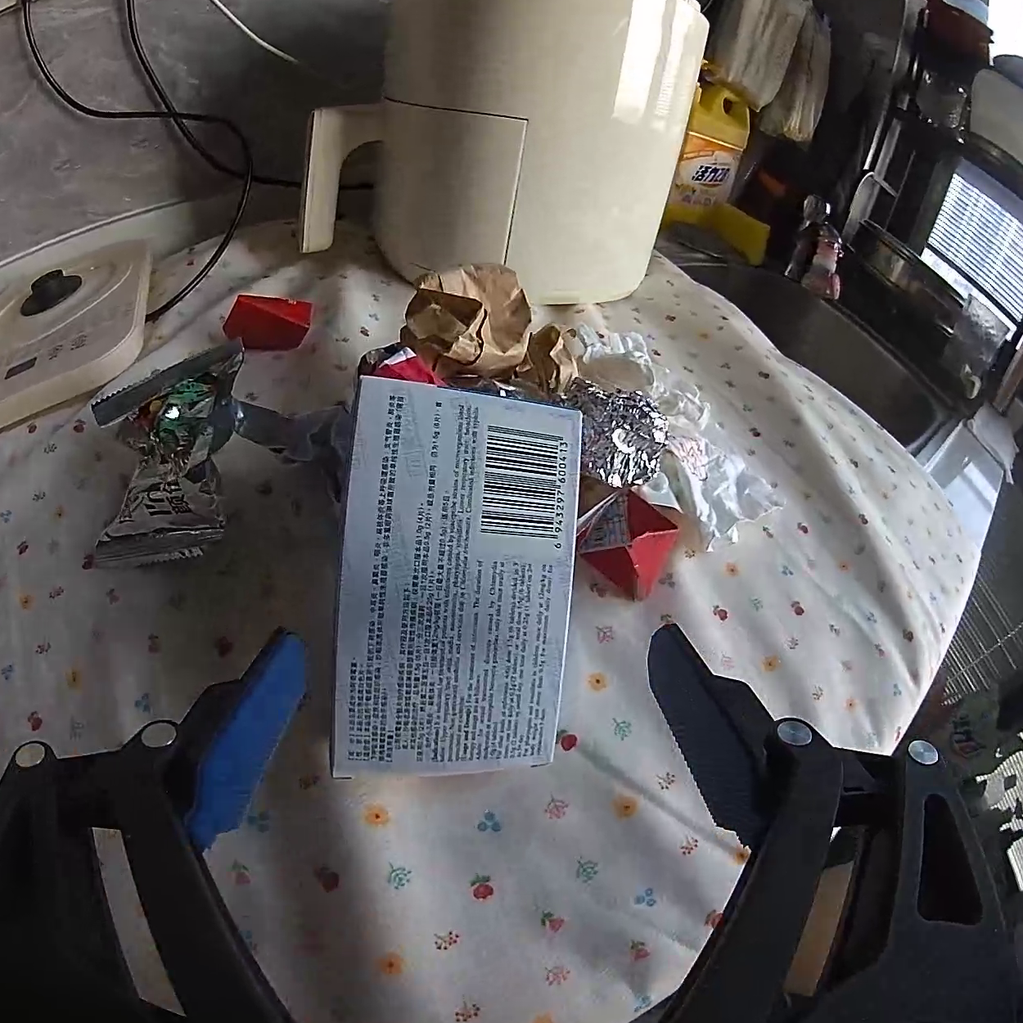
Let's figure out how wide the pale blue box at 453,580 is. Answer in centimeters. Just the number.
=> 6.2
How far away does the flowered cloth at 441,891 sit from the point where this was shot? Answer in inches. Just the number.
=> 4.4
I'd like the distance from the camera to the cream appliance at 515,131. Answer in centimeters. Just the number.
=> 22.6
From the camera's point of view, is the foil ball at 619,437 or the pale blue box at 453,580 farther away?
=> foil ball
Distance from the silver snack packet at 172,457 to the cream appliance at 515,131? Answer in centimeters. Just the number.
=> 24.1
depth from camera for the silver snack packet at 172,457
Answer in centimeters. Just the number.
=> 16.7
